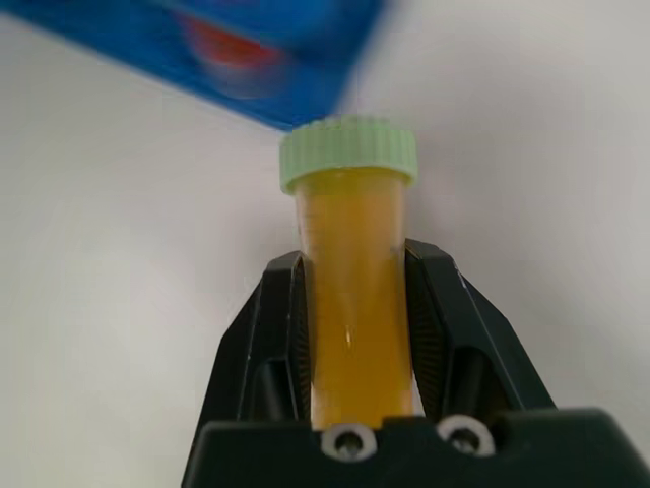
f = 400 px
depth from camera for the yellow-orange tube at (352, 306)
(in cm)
8.5 cm

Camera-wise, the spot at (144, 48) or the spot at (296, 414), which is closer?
the spot at (296, 414)

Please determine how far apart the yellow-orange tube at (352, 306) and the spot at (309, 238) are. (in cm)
1.8 cm

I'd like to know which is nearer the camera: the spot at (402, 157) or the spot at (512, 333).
the spot at (512, 333)

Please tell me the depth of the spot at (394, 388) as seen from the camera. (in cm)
8.6 cm

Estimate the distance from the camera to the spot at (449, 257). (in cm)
8.5 cm

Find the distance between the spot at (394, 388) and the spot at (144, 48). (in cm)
14.1 cm

